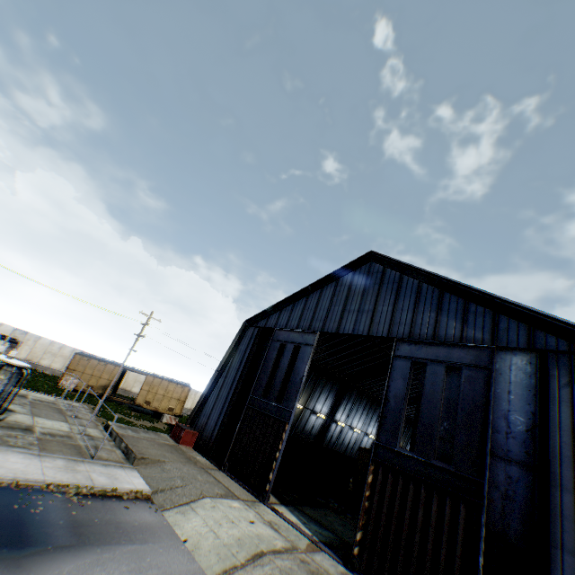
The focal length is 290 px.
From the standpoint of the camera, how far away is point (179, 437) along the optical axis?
22141 millimetres

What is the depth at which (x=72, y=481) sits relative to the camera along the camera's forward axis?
11891mm

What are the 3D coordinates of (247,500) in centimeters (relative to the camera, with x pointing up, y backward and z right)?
(-1162, -1566, -218)

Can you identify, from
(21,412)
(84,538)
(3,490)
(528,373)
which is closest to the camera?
(84,538)

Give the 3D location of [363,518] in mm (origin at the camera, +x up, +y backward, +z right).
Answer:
(-10373, -12891, 3404)

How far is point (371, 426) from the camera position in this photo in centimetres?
4241

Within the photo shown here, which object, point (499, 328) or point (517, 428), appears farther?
point (499, 328)

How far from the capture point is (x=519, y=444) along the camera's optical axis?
429 inches

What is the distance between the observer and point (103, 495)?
39.8ft

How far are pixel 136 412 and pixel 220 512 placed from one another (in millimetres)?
23428

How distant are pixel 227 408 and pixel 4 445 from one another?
12.8 m

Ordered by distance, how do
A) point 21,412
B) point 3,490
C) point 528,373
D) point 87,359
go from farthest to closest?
1. point 87,359
2. point 21,412
3. point 528,373
4. point 3,490

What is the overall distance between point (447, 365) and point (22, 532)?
16683 mm

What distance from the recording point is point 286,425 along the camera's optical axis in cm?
1808

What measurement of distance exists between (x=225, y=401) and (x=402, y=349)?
14943 millimetres

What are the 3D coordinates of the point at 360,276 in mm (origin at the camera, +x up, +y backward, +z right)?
(804, -20594, 5245)

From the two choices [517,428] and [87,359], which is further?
[87,359]

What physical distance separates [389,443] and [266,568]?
7.08 metres

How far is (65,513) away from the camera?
10000 millimetres

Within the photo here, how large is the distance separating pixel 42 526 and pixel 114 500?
11.2 feet

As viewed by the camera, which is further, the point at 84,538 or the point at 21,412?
the point at 21,412

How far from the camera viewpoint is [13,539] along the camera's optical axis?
8031mm

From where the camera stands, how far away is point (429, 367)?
14234mm
